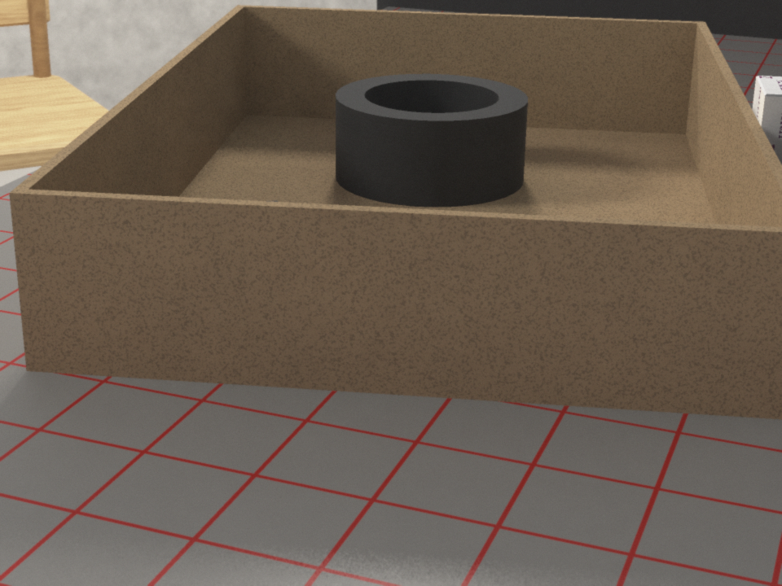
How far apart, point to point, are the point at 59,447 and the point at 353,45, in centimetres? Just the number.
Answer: 45.8
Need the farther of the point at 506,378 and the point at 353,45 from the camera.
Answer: point at 353,45
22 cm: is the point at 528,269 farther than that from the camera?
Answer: Yep.
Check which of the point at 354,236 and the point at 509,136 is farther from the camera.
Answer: point at 509,136
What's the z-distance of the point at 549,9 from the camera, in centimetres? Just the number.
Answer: 124.0
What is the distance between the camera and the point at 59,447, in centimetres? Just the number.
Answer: 48.4
